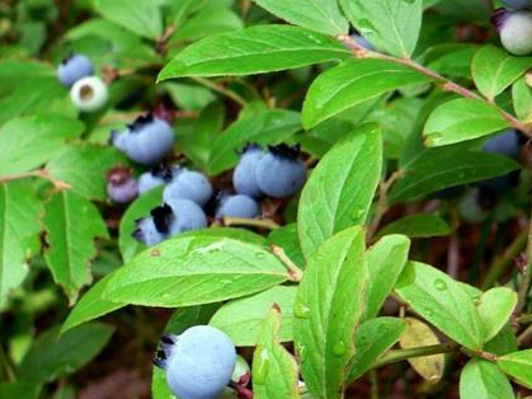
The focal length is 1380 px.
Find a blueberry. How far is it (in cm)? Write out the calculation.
Pixel: (197, 364)
Endpoints: (160, 341), (229, 383)
Apparent size = √((229 - 160)² + (383 - 341)²) = 81 px
Physical size ≈ 1.1 cm
Depth = focal length · physical size / apparent size = 1380 · 1.1 / 81 = 18.7 cm
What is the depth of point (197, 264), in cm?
20.6
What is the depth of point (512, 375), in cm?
19.6
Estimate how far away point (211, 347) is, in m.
0.191
